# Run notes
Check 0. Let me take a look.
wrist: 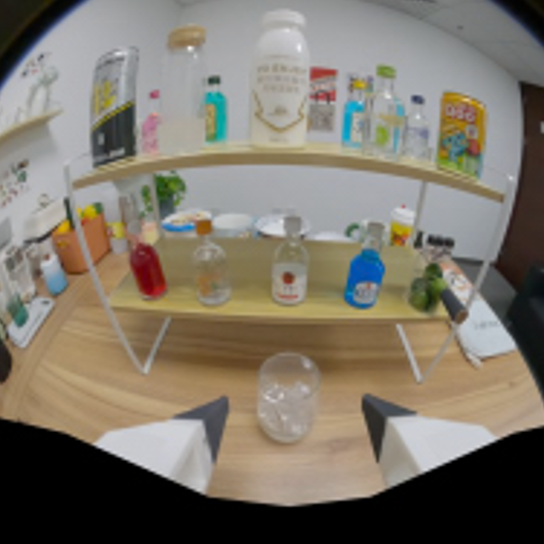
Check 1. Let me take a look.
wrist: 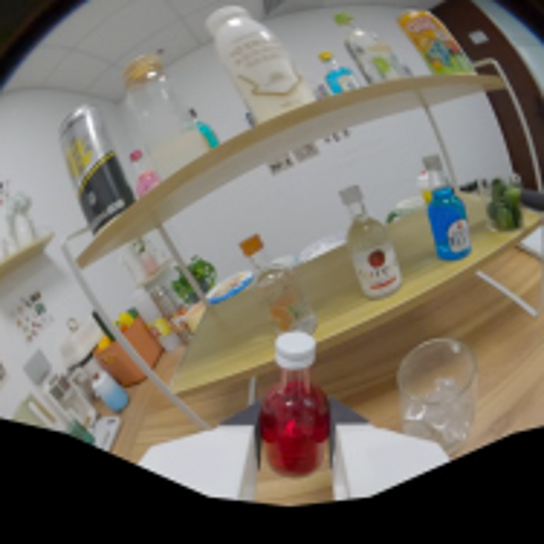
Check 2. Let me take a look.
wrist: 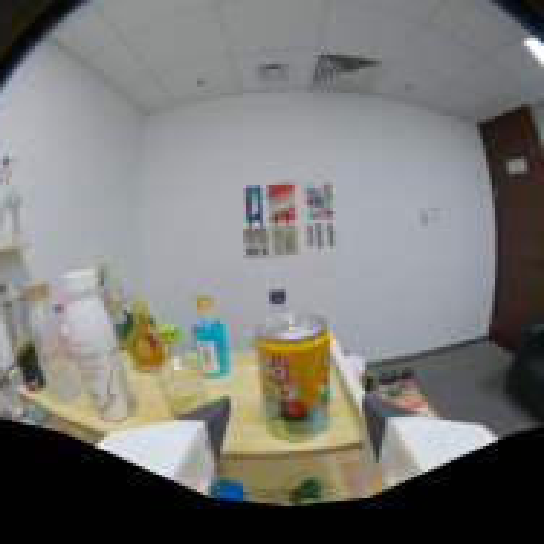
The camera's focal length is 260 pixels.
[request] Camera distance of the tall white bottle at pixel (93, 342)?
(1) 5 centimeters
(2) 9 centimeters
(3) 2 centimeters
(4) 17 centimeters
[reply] (4) 17 centimeters
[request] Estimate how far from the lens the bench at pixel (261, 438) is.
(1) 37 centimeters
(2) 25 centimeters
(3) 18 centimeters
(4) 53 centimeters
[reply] (3) 18 centimeters
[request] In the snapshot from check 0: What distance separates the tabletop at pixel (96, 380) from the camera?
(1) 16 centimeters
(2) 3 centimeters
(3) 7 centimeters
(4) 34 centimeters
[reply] (4) 34 centimeters
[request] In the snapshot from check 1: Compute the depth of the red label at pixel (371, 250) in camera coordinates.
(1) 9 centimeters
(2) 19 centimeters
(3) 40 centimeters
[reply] (2) 19 centimeters
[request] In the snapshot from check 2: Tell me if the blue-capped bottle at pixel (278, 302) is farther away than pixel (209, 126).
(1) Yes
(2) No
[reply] (2) No
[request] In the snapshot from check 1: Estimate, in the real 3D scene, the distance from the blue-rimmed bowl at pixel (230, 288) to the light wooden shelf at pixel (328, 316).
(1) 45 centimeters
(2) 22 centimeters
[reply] (1) 45 centimeters
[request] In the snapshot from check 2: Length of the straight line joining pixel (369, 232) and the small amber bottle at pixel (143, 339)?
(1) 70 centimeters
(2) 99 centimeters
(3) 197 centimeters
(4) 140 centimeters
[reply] (3) 197 centimeters
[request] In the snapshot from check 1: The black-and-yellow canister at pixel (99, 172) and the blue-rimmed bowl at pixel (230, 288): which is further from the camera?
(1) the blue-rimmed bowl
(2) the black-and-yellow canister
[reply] (1) the blue-rimmed bowl
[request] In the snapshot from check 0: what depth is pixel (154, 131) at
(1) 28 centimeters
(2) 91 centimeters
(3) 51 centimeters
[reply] (1) 28 centimeters
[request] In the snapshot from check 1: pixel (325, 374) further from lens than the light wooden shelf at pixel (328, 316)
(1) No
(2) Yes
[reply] (2) Yes
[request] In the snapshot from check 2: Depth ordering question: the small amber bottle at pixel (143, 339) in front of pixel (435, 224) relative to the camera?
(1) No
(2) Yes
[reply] (2) Yes
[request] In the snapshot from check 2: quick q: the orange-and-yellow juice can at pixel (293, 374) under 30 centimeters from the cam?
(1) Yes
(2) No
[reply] (1) Yes
